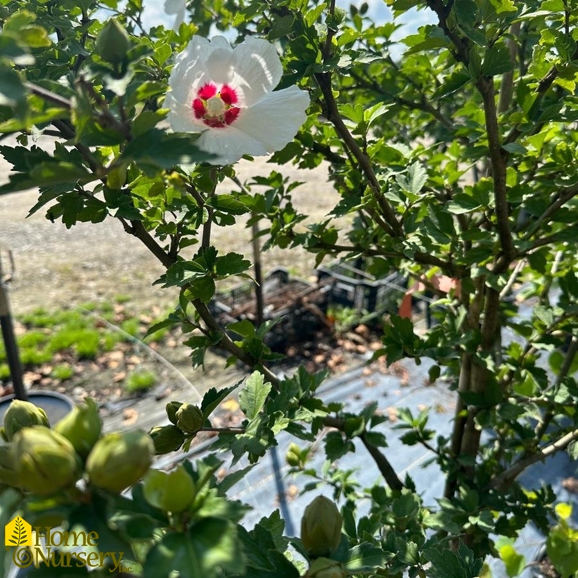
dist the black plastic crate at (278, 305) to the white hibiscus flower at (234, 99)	187 cm
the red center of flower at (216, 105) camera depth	56 cm
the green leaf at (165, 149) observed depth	45 cm
